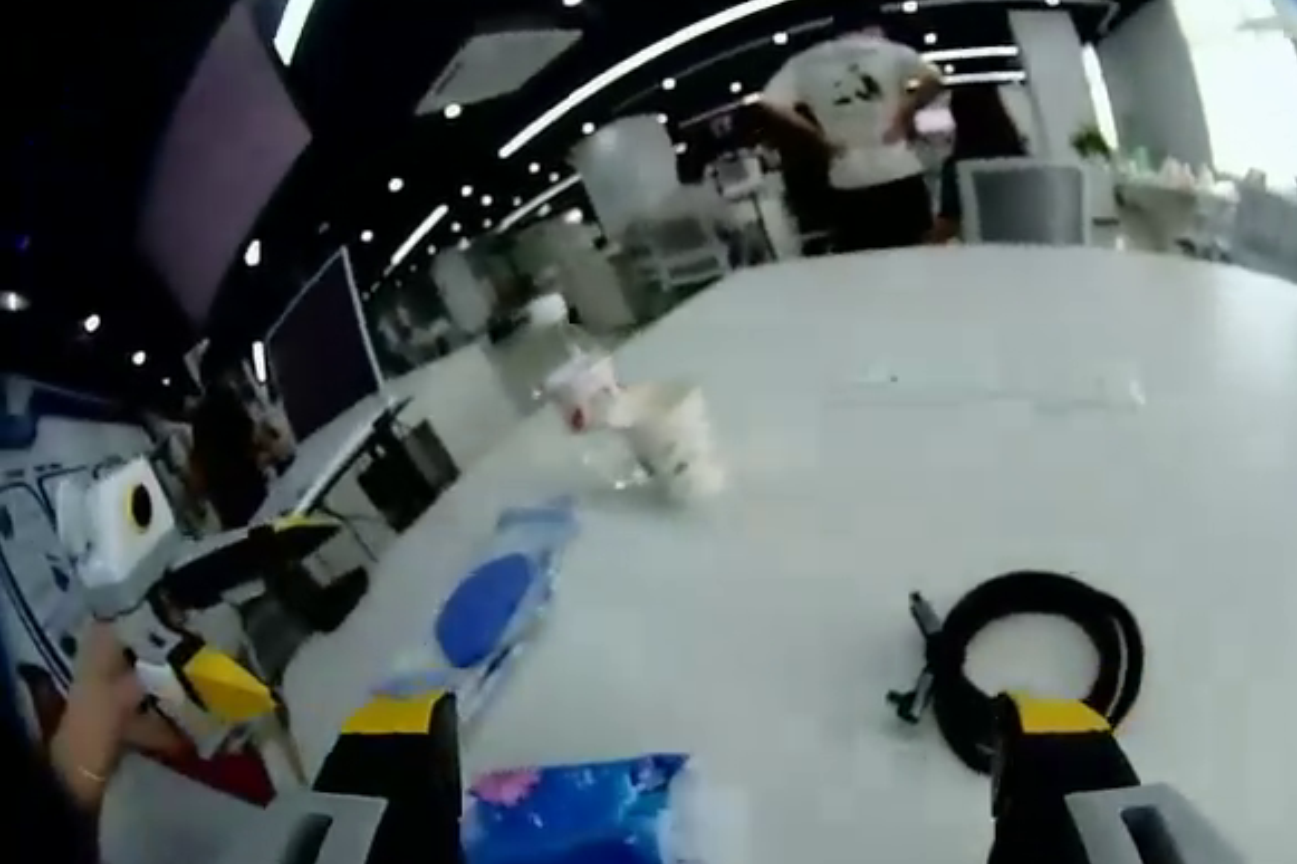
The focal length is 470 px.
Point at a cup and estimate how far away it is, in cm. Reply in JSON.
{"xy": [664, 425], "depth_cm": 31.3}
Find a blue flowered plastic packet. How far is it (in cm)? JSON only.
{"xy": [590, 858], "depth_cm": 14.6}
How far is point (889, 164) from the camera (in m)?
1.295
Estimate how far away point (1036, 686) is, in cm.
16.3
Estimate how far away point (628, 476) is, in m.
0.418
